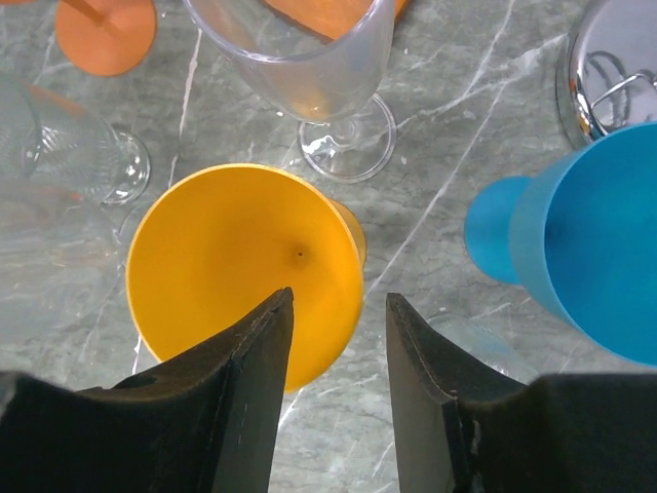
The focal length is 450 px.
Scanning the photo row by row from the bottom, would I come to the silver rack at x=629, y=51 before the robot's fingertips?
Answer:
No
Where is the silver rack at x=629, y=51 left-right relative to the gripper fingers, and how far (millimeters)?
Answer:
Right: 183 millimeters
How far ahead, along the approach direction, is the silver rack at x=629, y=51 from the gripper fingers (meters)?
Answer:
0.20 meters
